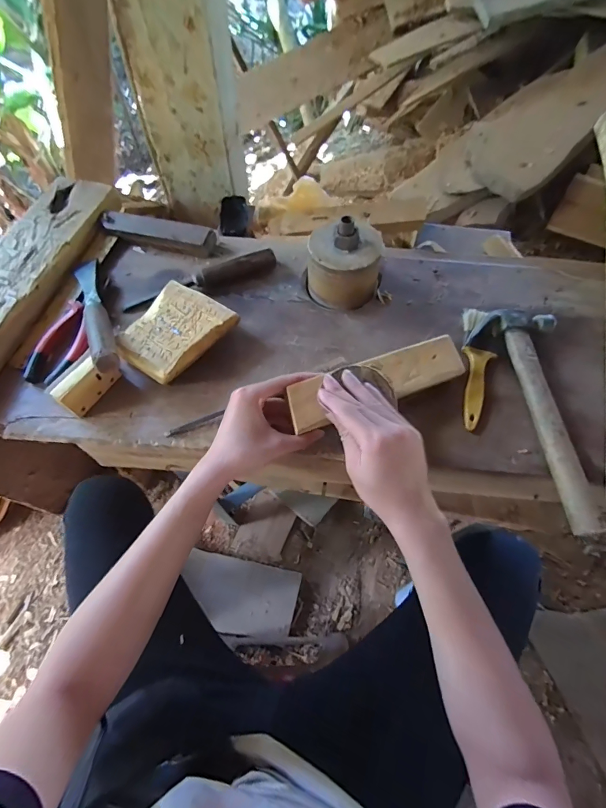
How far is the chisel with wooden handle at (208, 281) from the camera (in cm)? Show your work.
Edges: (122, 311), (275, 255)
Actual span ≈ 24.0 cm
Span in the image = √((275 − 122)² + (311 − 255)²) = 163 px
Focal length ≈ 380 px
Depth = focal length × actual span / span in the image = 380 × 24.0 / 163 = 56.0 cm
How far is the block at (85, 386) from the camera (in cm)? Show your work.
Edges: (119, 368), (76, 415)
Actual span ≈ 7.9 cm
Span in the image = √((119 − 76)² + (415 − 368)²) = 64 px
Depth = focal length × actual span / span in the image = 380 × 7.9 / 64 = 46.9 cm
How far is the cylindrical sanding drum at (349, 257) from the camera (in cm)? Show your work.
Edges: (345, 215), (345, 311)
Actual span ≈ 13.4 cm
Span in the image = 311 − 215 = 96 px
Depth = focal length × actual span / span in the image = 380 × 13.4 / 96 = 53.0 cm
